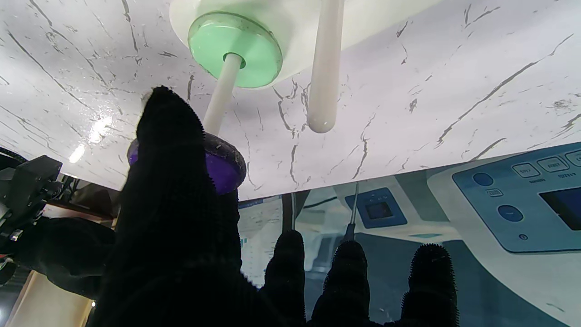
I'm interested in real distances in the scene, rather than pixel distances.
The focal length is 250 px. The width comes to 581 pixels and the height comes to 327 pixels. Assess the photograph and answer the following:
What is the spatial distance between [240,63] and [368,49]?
0.278 feet

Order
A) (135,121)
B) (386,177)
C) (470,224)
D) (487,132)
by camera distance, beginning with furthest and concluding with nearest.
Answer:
(386,177)
(470,224)
(135,121)
(487,132)

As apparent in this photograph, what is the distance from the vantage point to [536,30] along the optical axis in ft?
0.437

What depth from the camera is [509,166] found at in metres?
0.399

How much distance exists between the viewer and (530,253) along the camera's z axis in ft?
1.086

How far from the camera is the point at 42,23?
7.43 inches

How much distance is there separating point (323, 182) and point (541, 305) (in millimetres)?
309

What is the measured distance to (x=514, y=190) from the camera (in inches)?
14.90

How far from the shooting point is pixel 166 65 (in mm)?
210

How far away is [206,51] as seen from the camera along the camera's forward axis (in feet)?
0.503

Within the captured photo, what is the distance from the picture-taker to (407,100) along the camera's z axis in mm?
198

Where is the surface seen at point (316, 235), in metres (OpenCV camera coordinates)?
(0.084, 0.153, 0.596)

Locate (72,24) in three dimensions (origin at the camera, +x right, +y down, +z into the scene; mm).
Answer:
(-159, -111, 185)

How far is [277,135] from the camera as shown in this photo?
0.284 m

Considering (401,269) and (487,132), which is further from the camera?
(401,269)

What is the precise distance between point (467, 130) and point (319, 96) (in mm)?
200

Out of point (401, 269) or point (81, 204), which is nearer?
point (401, 269)

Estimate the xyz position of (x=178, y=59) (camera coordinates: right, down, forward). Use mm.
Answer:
(-83, -91, 200)

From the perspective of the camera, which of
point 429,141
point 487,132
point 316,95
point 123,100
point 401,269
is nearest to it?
point 316,95

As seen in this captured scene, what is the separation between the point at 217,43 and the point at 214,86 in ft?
0.264

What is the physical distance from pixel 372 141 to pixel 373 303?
320 millimetres

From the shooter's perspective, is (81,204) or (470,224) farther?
(81,204)

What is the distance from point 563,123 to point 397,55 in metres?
0.151
